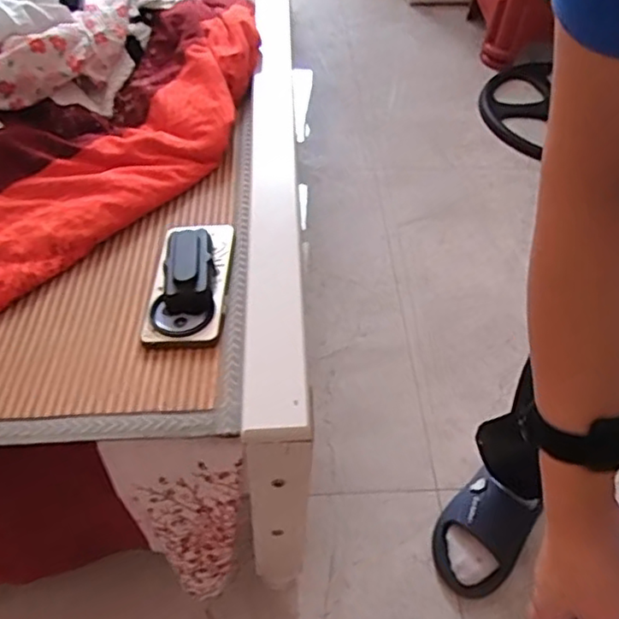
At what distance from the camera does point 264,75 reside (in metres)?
0.92

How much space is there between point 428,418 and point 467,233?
0.48 metres

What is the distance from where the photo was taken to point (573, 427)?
34.0cm

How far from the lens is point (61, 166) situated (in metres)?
0.76

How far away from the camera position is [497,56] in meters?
1.77

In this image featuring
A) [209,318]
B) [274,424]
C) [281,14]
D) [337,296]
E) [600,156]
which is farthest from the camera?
[337,296]

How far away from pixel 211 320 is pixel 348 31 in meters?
1.56

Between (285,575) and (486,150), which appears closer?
(285,575)

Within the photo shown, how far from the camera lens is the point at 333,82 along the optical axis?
69.69 inches

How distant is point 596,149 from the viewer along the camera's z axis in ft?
0.88

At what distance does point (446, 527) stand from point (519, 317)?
46.3 cm

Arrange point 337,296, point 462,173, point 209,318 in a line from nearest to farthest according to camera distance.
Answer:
point 209,318
point 337,296
point 462,173

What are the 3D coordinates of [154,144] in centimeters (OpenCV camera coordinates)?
(-19.5, -20.6, 78.8)

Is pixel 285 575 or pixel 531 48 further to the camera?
pixel 531 48

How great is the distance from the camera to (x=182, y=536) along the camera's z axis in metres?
0.66

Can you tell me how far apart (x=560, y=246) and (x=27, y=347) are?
520 mm

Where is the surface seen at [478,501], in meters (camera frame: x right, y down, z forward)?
(0.239, 0.272, 0.890)

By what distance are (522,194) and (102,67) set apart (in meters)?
0.99

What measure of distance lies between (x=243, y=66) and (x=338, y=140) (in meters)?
0.71

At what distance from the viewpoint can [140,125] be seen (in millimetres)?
832

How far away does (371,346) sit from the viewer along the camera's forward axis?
115.0 centimetres

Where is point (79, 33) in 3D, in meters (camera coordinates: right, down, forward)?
(-0.299, -0.358, 0.817)

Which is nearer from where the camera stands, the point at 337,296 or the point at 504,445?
the point at 504,445
